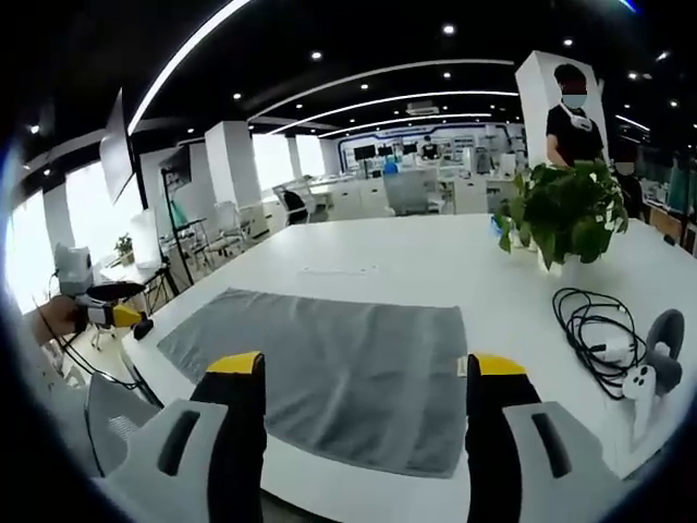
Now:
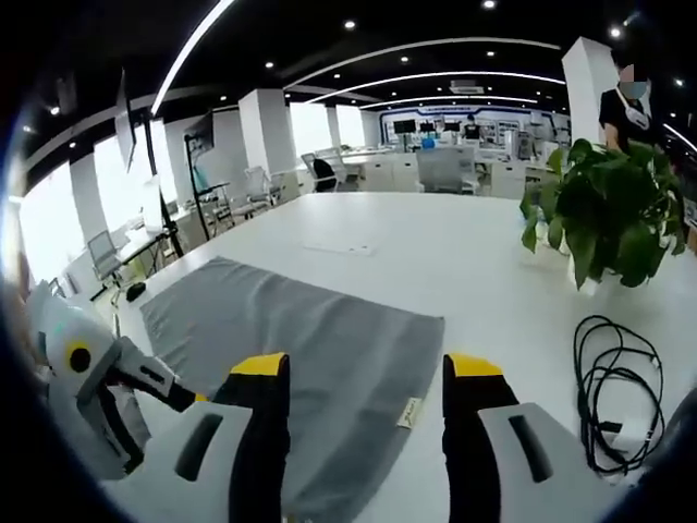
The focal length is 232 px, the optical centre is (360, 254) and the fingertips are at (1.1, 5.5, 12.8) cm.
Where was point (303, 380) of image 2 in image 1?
[374, 369]
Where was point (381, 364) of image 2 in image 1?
[427, 344]
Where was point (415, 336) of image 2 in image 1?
[443, 322]
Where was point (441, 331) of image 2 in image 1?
[459, 316]
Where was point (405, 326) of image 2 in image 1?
[433, 317]
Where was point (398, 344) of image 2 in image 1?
[433, 330]
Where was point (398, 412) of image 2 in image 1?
[454, 369]
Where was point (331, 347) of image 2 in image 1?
[384, 341]
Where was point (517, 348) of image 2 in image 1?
[513, 317]
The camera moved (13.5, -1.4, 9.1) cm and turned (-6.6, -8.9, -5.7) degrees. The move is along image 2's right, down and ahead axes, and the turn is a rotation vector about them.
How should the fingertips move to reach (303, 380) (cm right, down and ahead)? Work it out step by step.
In image 1: (374, 369)
Lens distortion: too large to triangulate
Depth by eye ≈ 26.0 cm
Right of the camera ≈ -7.3 cm
Down from the camera ≈ 16.3 cm
From the fingertips = (right, down, depth) − fingertips = (-7.3, 16.3, 26.0) − (1.1, 5.5, 12.8) = (-8.4, 10.8, 13.2) cm
Between the fingers? no
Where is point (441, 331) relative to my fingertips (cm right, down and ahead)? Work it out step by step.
In image 1: (459, 316)
Lens distortion: too large to triangulate
Depth by eye ≈ 30.9 cm
Right of the camera ≈ 11.8 cm
Down from the camera ≈ 11.1 cm
From the fingertips = (right, down, depth) − fingertips = (11.8, 11.1, 30.9) − (1.1, 5.5, 12.8) = (10.7, 5.6, 18.1) cm
Between the fingers? no
